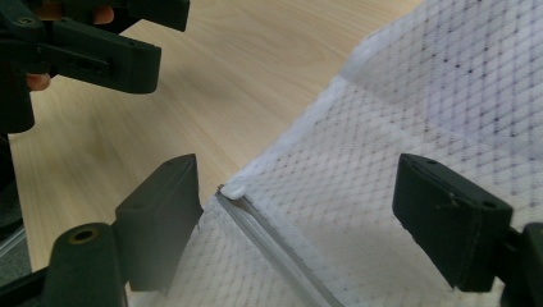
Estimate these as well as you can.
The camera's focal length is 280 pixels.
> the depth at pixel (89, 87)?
Somewhere near 0.289 m.
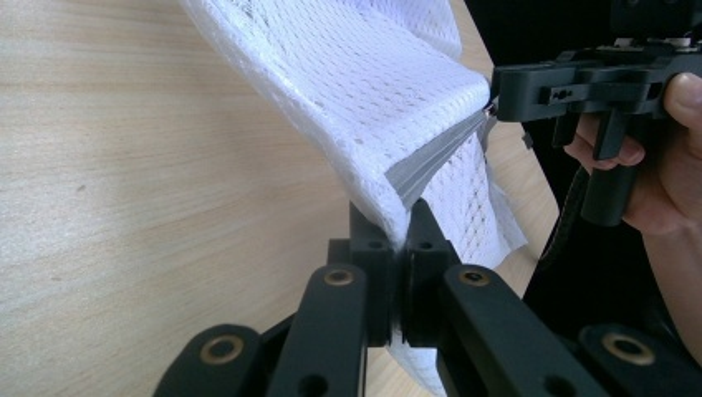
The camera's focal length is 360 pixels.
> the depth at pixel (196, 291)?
Somewhere near 0.108 m.
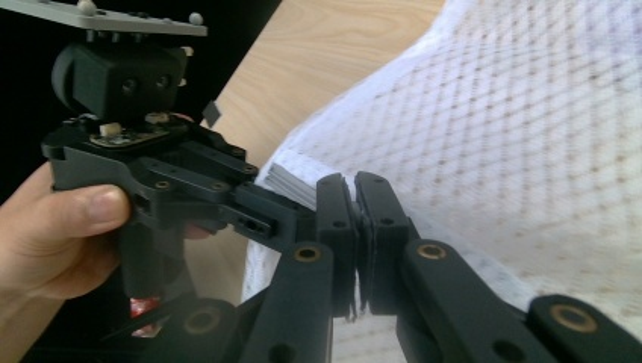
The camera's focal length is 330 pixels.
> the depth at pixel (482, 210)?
Somewhere near 0.119 m.
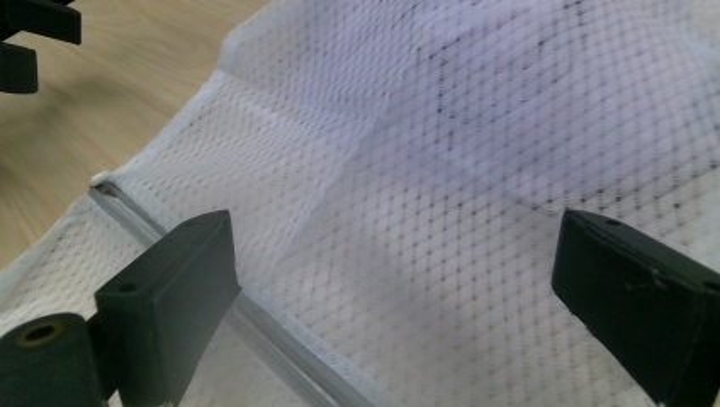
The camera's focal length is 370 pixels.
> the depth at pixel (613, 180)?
Somewhere near 0.138 m.
